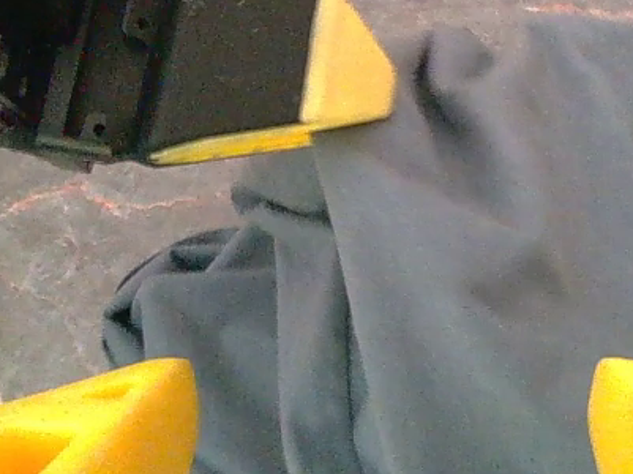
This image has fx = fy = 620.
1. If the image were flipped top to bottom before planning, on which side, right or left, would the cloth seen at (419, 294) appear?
Right.
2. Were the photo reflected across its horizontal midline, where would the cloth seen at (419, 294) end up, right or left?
Right.
